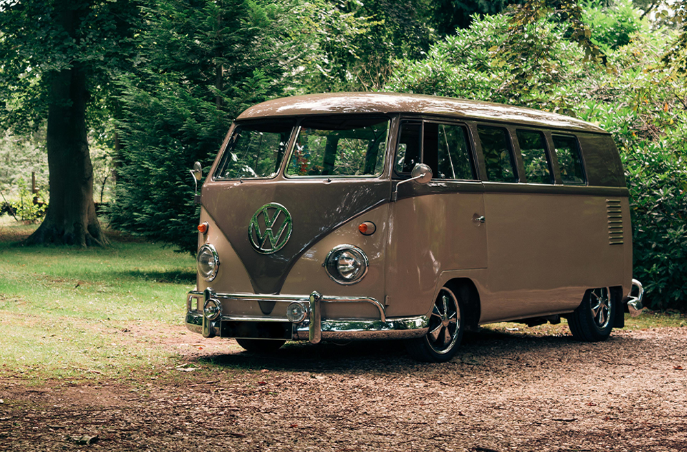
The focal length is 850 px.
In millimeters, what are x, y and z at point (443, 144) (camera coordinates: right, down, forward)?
(951, -775, 8086)

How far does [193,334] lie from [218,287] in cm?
272

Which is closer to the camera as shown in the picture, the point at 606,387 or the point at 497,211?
the point at 606,387

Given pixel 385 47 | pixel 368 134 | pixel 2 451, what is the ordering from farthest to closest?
1. pixel 385 47
2. pixel 368 134
3. pixel 2 451

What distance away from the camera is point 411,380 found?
7305mm

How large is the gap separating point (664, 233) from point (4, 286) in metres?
10.7

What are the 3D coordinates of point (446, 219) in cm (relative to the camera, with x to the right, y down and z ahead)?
(96, -6, 796)

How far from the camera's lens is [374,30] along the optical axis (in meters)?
31.4

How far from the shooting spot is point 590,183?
33.0 ft

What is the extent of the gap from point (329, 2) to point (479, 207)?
767 inches

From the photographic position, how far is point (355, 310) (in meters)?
7.46

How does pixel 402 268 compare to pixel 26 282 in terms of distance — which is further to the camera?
pixel 26 282

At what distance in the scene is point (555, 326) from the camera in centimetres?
1240

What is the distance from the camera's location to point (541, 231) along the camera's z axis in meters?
9.19

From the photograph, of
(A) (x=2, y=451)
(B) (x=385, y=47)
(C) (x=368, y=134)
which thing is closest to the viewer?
(A) (x=2, y=451)

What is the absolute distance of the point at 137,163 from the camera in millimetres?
16422

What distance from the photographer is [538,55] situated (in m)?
13.6

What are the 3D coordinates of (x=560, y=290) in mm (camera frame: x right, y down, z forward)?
(2420, 717, 9484)

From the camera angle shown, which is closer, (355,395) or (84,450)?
(84,450)

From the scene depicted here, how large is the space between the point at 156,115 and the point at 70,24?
333 inches

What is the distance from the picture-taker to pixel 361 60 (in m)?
30.3

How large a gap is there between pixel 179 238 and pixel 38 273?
298 cm

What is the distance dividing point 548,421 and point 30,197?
104ft
